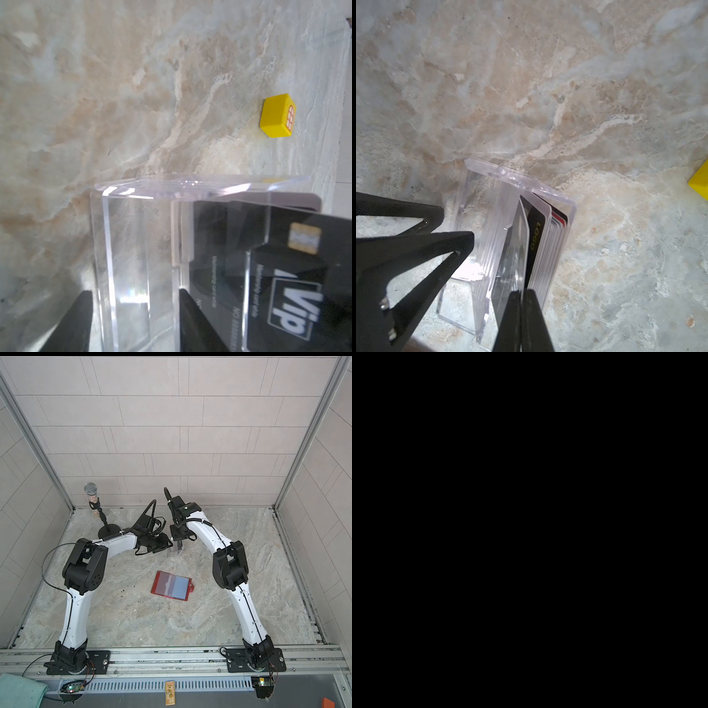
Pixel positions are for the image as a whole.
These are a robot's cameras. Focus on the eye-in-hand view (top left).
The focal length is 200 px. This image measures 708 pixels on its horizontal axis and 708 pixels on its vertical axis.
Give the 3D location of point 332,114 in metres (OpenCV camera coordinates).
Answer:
(0.283, -0.106, 0.449)

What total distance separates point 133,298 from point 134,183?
6.3cm

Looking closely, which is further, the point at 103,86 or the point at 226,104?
the point at 226,104

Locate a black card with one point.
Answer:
(332, 274)

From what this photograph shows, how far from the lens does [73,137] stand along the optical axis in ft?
0.272

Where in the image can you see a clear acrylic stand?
(134, 244)

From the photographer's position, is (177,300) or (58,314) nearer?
(58,314)

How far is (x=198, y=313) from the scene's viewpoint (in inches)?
3.02

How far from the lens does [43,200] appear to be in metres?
0.074

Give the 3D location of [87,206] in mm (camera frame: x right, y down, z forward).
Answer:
(-43, 14, 88)

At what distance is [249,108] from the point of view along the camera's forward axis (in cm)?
21.0

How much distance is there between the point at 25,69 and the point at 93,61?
1.21 inches

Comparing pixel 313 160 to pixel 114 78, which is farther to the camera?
pixel 313 160

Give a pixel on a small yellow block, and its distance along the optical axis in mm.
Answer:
(278,116), 226 mm

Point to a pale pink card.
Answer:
(293, 200)

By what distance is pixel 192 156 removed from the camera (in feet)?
0.487

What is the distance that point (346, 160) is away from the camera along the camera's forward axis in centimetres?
60.6

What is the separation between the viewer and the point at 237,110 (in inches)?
7.58

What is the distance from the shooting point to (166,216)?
127mm

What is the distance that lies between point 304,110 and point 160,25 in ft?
0.906

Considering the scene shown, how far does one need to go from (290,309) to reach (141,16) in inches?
5.88
